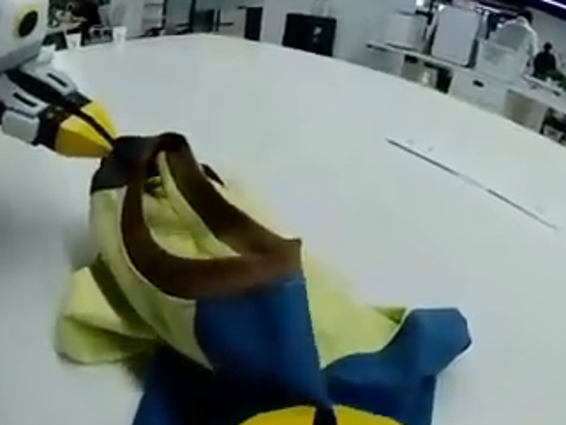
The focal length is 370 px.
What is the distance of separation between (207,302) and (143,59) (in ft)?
3.645

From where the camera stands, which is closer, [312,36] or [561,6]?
[312,36]

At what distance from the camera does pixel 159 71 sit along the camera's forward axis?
34.07 inches

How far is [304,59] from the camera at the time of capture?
1.237m

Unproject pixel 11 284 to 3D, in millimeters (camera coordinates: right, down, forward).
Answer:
(-210, 51, 226)

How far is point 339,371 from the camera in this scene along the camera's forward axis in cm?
17.5

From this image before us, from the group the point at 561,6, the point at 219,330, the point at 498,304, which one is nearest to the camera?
the point at 219,330

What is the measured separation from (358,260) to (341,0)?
282.0 centimetres

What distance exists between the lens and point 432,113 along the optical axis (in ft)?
2.523

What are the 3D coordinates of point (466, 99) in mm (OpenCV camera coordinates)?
(1143, -734, 2077)

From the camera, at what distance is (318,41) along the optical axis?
2608mm

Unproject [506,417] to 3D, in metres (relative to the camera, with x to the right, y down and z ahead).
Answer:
(0.134, 0.124, 0.171)

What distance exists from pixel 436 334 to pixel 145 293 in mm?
158

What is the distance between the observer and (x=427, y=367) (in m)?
0.174

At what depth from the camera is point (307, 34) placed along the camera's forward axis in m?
2.618

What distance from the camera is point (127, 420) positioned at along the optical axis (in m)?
0.160

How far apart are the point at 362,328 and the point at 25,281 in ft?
0.808

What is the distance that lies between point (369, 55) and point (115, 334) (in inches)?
122.54

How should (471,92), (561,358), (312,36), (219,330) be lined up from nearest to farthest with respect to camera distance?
1. (219,330)
2. (561,358)
3. (471,92)
4. (312,36)

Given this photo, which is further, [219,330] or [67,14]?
[67,14]

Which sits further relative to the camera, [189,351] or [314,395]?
[189,351]

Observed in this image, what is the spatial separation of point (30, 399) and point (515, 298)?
36.2 centimetres

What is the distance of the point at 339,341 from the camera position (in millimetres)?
195
